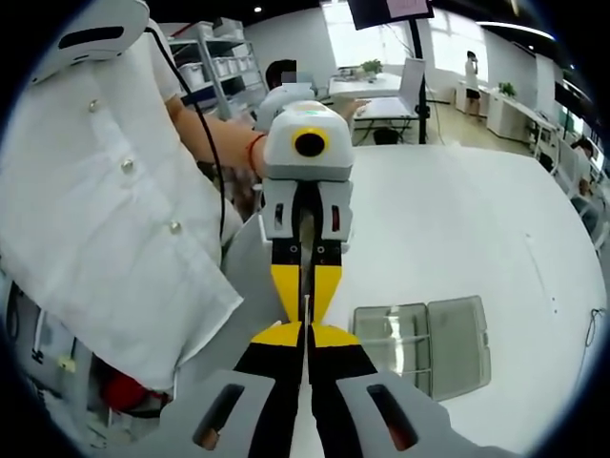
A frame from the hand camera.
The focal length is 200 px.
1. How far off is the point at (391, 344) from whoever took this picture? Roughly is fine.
Around 268 mm.
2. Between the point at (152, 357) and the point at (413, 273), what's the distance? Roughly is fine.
Around 425 mm.
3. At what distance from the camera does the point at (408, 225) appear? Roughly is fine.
Looks like 415 mm.
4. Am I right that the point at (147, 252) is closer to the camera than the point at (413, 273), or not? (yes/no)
yes
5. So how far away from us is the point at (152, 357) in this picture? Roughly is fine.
It's 139 mm away.
